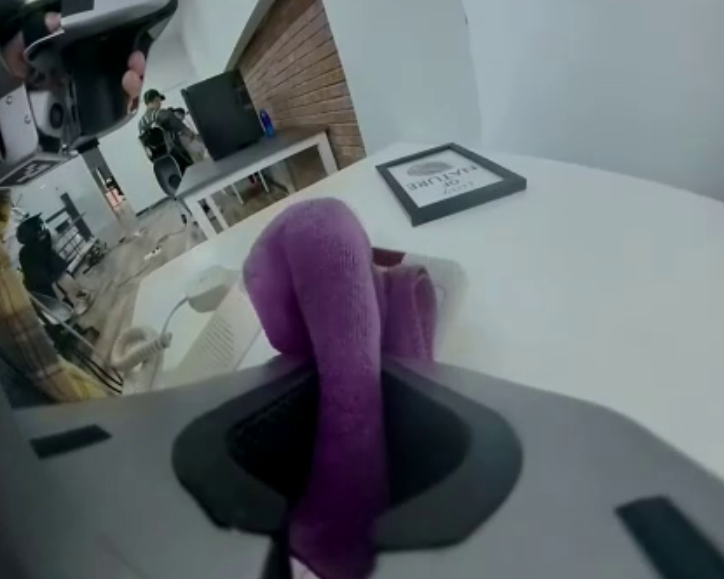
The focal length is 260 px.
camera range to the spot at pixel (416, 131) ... 0.491m
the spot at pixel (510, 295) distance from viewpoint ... 0.200m
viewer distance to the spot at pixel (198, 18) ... 1.384m
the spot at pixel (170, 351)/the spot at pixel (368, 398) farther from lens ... the spot at pixel (170, 351)
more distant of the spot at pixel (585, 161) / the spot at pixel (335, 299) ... the spot at pixel (585, 161)
